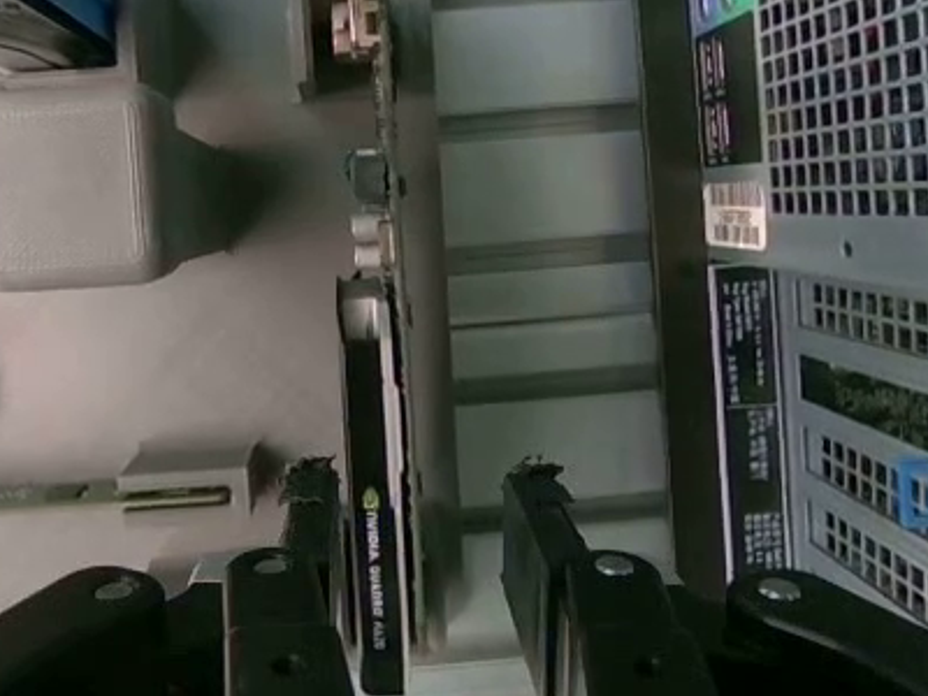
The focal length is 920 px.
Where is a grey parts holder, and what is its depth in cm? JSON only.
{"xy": [103, 142], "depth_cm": 12.7}
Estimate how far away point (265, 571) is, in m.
0.103
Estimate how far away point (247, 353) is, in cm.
27.0
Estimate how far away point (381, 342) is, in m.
0.194
